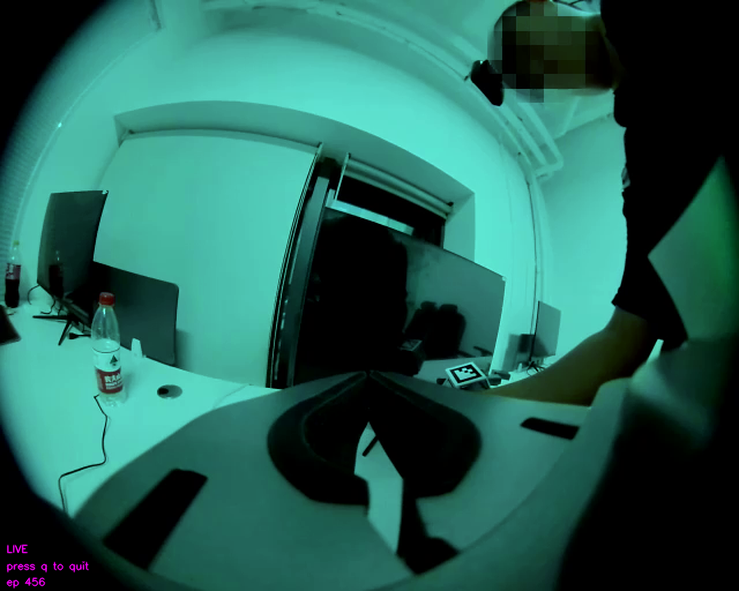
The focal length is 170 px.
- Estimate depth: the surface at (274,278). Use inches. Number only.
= 24.4
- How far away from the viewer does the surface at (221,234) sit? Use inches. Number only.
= 21.2
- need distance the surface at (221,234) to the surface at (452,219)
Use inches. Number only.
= 48.0
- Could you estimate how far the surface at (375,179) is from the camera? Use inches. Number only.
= 32.9
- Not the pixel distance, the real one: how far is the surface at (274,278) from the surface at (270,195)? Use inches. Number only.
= 13.6
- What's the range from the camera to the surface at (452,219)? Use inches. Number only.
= 39.4
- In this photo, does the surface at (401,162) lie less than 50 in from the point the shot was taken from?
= Yes.
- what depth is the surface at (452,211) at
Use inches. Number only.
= 39.7
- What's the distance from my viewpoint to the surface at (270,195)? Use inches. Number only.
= 24.0
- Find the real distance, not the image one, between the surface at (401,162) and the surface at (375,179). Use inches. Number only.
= 6.3
